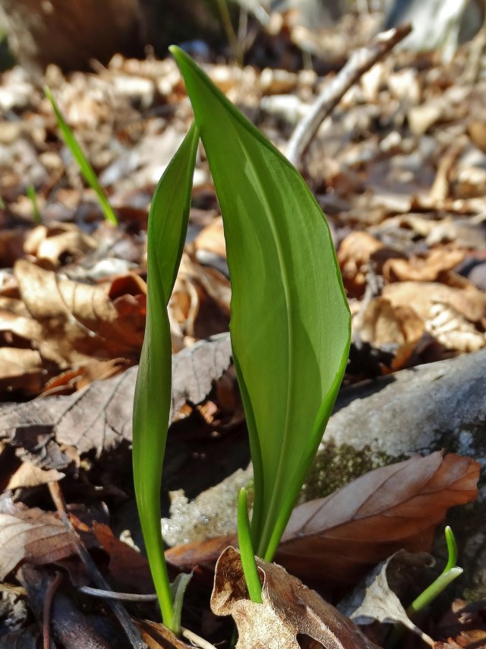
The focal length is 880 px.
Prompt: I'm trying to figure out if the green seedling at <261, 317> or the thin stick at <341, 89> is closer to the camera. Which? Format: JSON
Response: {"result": "green seedling"}

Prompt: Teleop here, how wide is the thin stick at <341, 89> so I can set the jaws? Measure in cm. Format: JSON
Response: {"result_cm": 0.8}

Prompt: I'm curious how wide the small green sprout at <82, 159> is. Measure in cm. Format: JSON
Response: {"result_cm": 0.4}

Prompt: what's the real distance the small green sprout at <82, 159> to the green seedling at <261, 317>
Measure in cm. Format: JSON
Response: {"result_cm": 21.2}

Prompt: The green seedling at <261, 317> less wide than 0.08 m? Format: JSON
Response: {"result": true}

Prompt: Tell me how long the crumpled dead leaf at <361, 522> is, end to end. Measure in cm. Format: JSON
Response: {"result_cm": 8.1}

